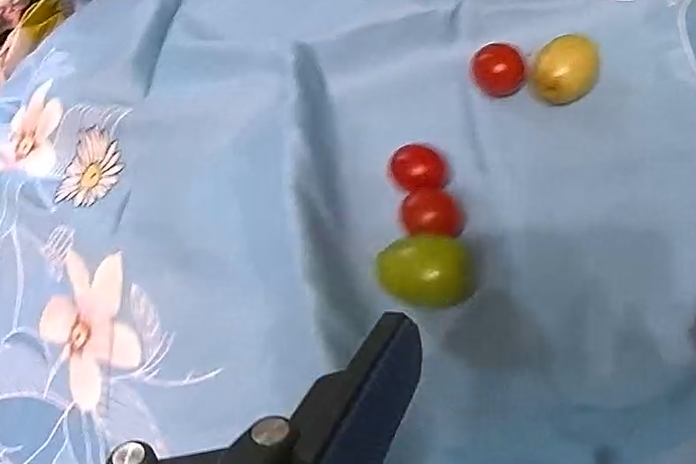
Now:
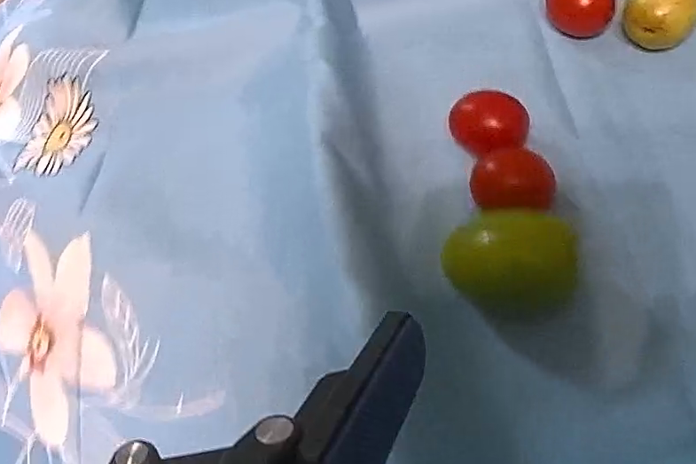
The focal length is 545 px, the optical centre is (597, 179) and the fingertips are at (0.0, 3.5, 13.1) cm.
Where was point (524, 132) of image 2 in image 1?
[445, 176]
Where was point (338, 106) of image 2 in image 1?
[306, 157]
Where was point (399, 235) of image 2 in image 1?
[348, 255]
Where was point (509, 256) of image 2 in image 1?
[426, 271]
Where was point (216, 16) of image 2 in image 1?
[215, 82]
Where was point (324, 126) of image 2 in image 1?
[295, 173]
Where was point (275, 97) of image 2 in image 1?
[259, 151]
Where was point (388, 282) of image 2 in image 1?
[336, 287]
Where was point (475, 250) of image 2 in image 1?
[400, 266]
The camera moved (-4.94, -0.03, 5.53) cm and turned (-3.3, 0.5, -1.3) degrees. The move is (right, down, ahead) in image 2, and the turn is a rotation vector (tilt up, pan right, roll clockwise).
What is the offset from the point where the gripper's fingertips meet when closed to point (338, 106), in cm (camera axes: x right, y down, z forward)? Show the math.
In image 1: (306, 157)
Lens distortion: too large to triangulate
Depth by eye ≈ 17.6 cm
Right of the camera ≈ -9.2 cm
Down from the camera ≈ -2.6 cm
Offset = (right, down, depth) - fingertips = (-9.2, -2.6, 17.6) - (0.0, 3.5, 13.1) = (-9.2, -6.1, 4.5) cm
If I closed now, would that point be between the fingertips? no
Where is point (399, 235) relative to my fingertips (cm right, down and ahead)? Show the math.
In image 1: (348, 255)
Lens distortion: too large to triangulate
Depth by eye ≈ 17.7 cm
Right of the camera ≈ -6.8 cm
Down from the camera ≈ 1.9 cm
Offset = (right, down, depth) - fingertips = (-6.8, 1.9, 17.7) - (0.0, 3.5, 13.1) = (-6.8, -1.6, 4.6) cm
If I closed now, would that point be between the fingertips? no
